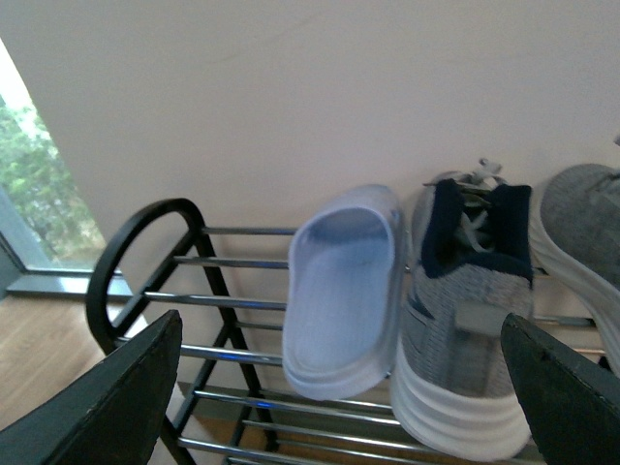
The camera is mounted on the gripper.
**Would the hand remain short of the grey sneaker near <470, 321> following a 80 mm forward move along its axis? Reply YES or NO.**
NO

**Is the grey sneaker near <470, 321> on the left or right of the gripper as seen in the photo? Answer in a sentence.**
Compared with the jaws, the grey sneaker near <470, 321> is off to the right.

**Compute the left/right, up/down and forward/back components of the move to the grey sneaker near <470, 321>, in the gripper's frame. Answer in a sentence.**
In the end effector's own frame, reaching the grey sneaker near <470, 321> takes a move of 59 mm to the right, 42 mm down and 47 mm forward.

